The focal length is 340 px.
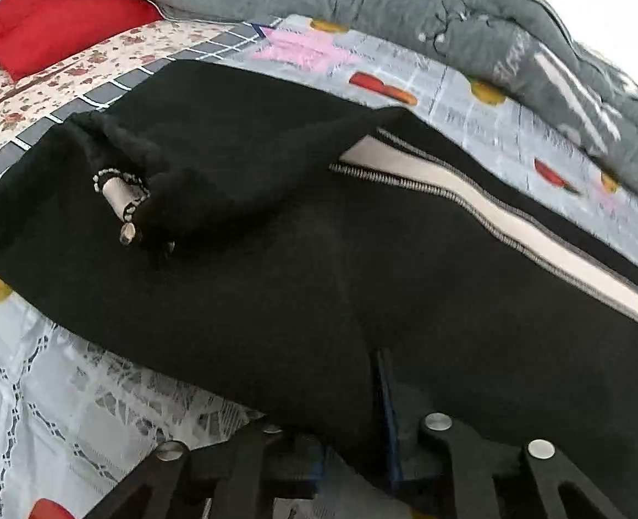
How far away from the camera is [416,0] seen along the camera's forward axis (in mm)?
384

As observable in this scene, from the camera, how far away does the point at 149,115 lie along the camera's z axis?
0.19 metres

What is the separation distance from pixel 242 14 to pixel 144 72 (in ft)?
0.78

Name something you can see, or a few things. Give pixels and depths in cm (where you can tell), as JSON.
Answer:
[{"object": "grey sheet", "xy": [23, 403]}, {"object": "rolled grey quilt", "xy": [413, 17], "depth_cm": 39.4}, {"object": "red pillow", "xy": [56, 23]}, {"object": "drawstring", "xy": [128, 234], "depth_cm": 11.3}]

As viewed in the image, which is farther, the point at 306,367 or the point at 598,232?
the point at 598,232

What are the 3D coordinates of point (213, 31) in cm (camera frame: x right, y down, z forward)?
(-16.2, -33.1, 39.7)

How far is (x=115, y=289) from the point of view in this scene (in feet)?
0.37

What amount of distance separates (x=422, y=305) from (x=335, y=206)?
2.68 inches

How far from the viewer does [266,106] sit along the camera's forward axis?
22.1 cm

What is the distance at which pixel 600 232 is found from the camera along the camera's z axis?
0.934 feet

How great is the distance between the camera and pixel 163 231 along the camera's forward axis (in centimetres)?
12.1

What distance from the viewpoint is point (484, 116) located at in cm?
37.1

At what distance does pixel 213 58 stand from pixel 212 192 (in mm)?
277

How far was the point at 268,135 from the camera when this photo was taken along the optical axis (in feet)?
0.66

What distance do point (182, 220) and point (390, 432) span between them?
0.10m

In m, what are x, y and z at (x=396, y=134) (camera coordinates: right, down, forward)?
(0.057, -0.095, 0.240)

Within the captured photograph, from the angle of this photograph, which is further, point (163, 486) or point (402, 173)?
point (402, 173)

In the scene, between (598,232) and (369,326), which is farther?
(598,232)
